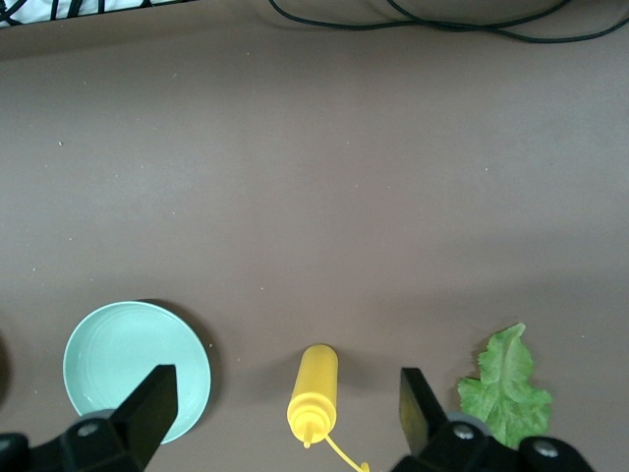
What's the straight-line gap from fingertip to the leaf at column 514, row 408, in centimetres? 43.9 cm
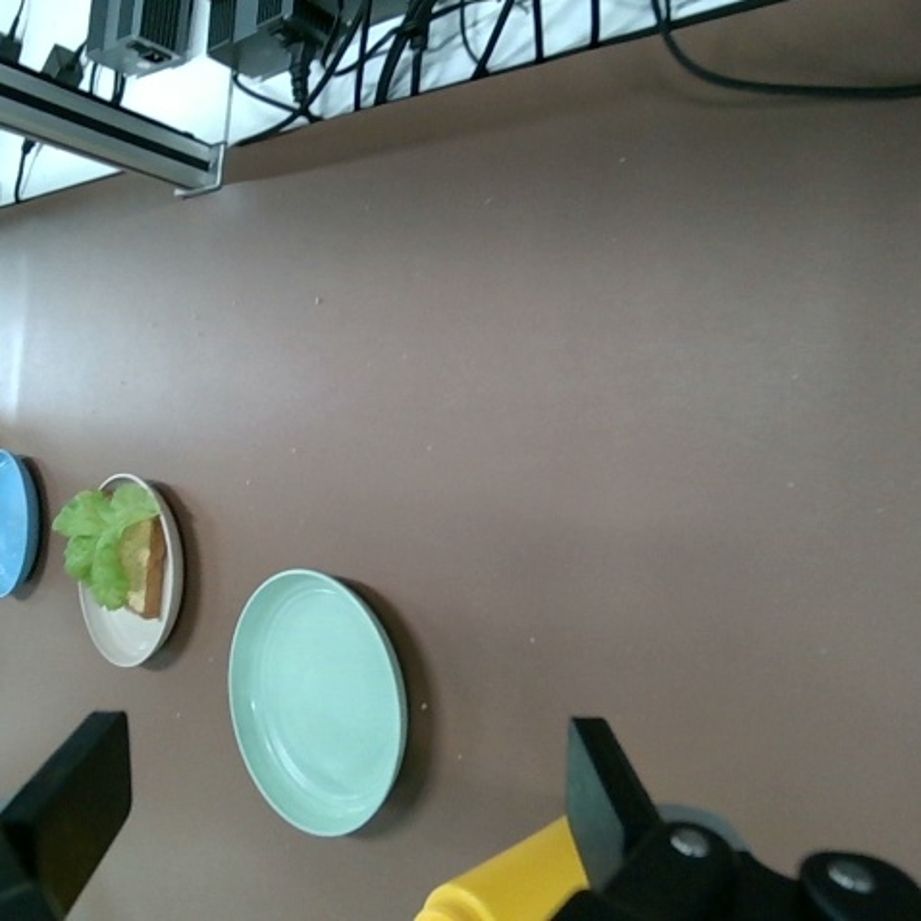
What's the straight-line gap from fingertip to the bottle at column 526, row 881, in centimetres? 24.1 cm
